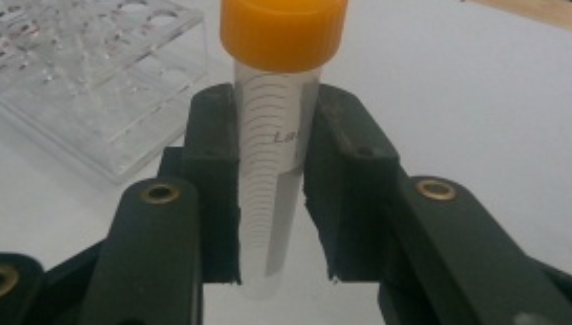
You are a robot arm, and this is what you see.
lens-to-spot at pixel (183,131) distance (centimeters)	28
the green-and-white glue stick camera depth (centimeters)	green-and-white glue stick not found
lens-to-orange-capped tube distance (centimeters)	8
